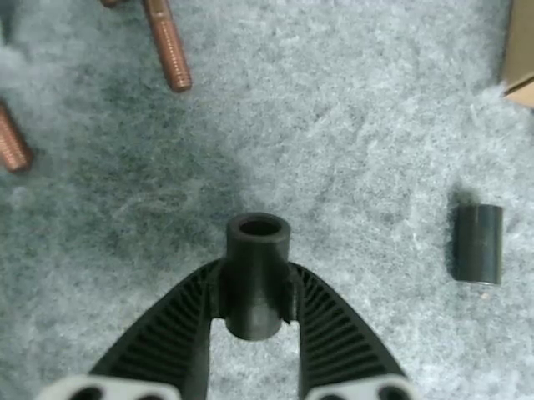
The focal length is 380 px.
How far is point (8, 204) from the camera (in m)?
0.138
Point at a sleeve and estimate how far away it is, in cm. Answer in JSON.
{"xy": [256, 249], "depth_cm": 10.0}
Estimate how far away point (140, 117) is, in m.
0.153
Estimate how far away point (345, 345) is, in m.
0.089
